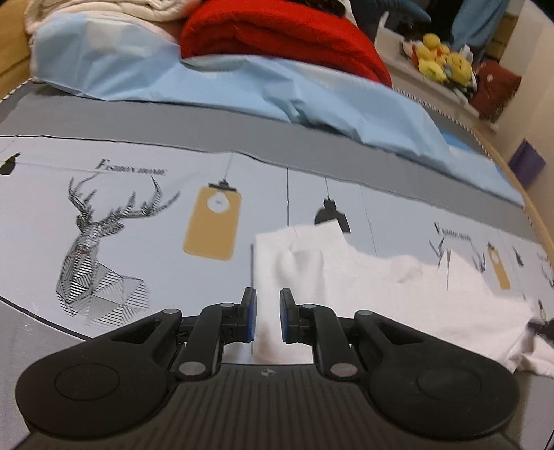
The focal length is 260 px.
The image puts the spot at (246, 202) at a depth of 357 millimeters.
From where the picture was taken, the spot at (423, 139) is about 528 millimeters away.
Weighing the spot at (212, 13) against the spot at (389, 268) for camera distance, the nearer is the spot at (389, 268).
